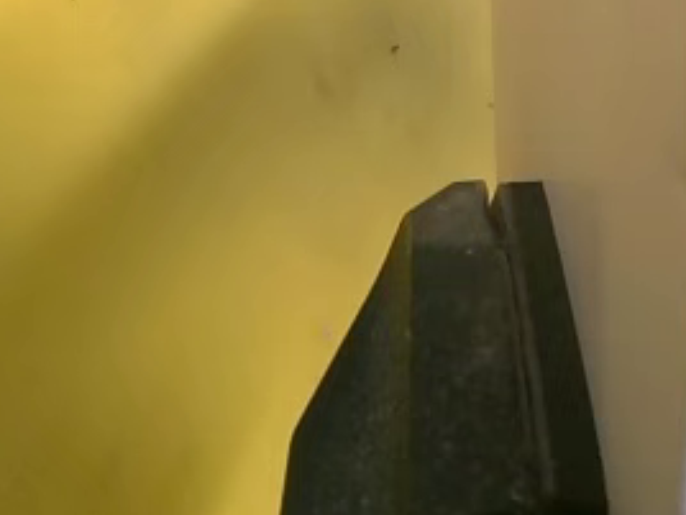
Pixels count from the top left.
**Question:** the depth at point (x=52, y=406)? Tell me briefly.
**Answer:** 14.9 cm or so.

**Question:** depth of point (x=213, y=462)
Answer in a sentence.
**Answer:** Its depth is about 16.8 cm.

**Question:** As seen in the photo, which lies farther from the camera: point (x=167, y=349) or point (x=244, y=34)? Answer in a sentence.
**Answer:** Point (x=244, y=34) is the more distant one.

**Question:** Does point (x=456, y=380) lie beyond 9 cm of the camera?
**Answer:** no

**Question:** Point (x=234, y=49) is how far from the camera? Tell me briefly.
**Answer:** Around 22.5 cm.

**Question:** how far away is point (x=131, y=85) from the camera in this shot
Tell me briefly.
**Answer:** 19.4 cm.

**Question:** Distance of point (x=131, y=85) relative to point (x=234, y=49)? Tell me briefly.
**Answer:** Estimated: 3.7 cm.

